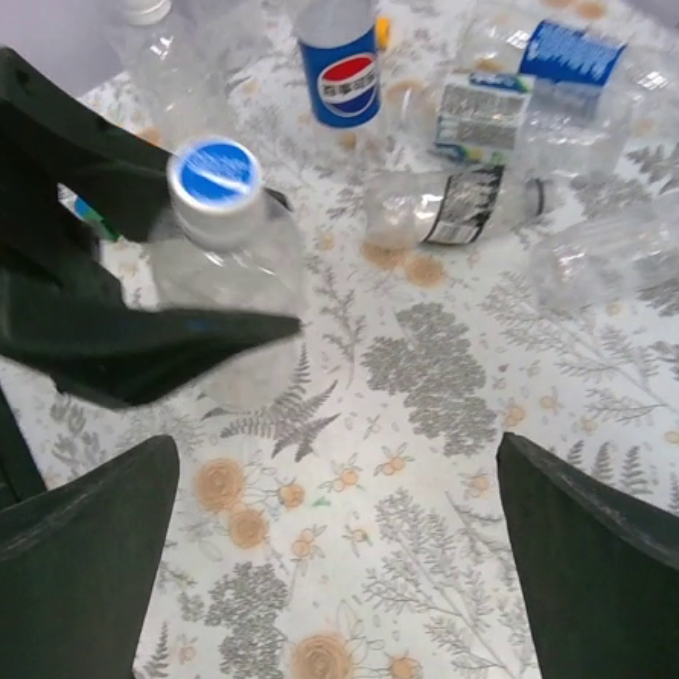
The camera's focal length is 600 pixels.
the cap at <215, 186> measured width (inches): 1
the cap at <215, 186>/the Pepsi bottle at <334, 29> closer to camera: cap
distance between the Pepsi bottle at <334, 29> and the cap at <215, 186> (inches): 11
